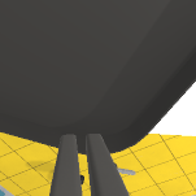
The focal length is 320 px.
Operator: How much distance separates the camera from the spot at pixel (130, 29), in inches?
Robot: About 10.2 in from the camera.
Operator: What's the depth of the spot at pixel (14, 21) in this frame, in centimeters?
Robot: Somewhere near 24.0 cm.
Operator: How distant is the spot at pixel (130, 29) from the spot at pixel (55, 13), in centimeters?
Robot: 6.2 cm
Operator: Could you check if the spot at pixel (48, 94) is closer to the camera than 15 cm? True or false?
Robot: False
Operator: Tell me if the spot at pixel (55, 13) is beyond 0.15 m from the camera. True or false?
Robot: True
